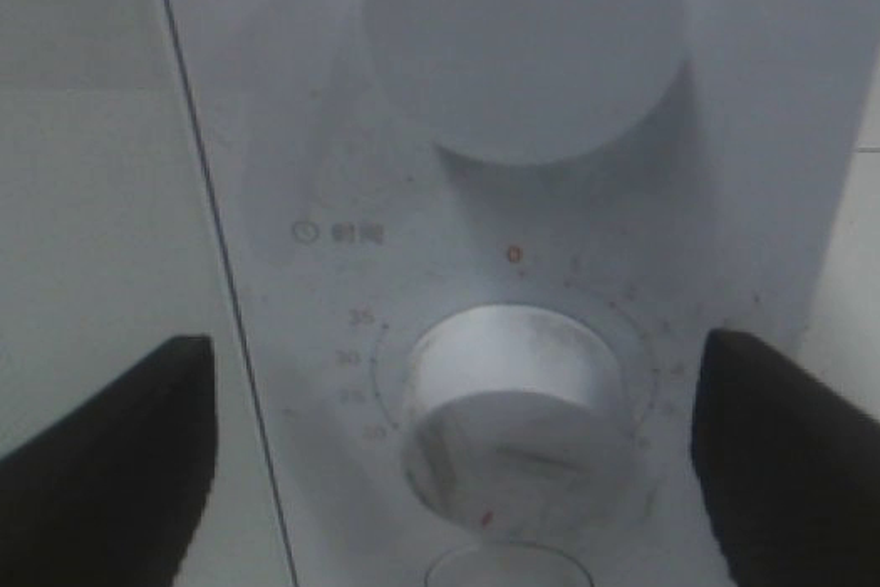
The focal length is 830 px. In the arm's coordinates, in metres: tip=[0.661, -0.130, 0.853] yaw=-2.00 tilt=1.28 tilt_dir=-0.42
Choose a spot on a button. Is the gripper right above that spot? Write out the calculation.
Button: at (510, 586)
Where the gripper would land: (455, 438)
Error right in the image: about 0.013 m
Error up in the image: about 0.013 m, after correcting for the viewing angle (in raw pixels, the point is below the landing spot)
Image right, in the arm's axes = (cos(yaw), sin(yaw)) = (cos(-2.00), sin(-2.00)) = (-0.416, -0.909)
Image up, in the arm's axes = (-sin(yaw), cos(yaw)) = (0.909, -0.416)
Move = error right * image right + error up * image up = 0.013 * (-0.416, -0.909) + 0.013 * (0.909, -0.416) = (0.006, -0.017) m
Goal = tip + move = (0.661, -0.130) + (0.006, -0.017) = (0.667, -0.147) m
Length of the move = sqrt(0.006^2 + (-0.017)^2) = 0.018 m
Lined up (within 0.02 m)? 0.018 < 0.02, so yes
